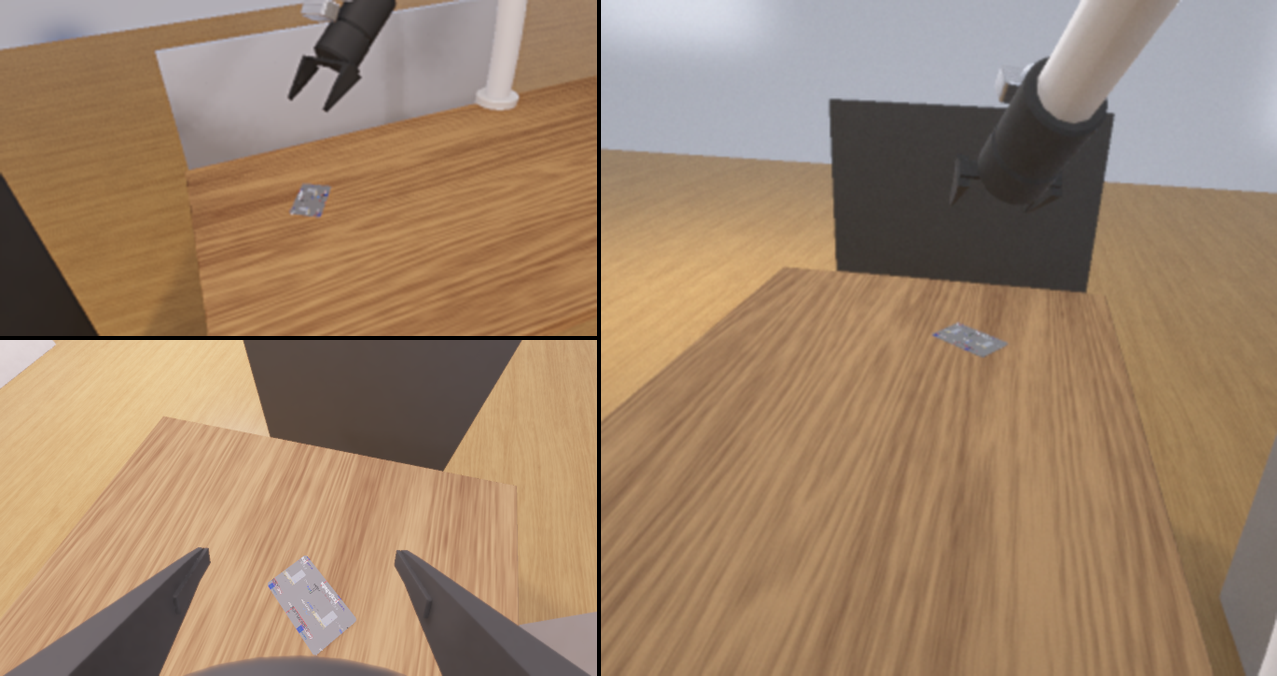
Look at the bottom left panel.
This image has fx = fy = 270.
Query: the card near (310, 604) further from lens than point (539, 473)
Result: no
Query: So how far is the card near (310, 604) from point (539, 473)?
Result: approximately 117.6 centimetres
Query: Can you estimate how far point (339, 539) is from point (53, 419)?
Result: approximately 193.0 centimetres
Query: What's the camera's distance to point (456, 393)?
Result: approximately 55.8 centimetres
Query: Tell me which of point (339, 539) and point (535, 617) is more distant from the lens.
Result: point (535, 617)
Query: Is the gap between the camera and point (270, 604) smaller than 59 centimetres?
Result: yes
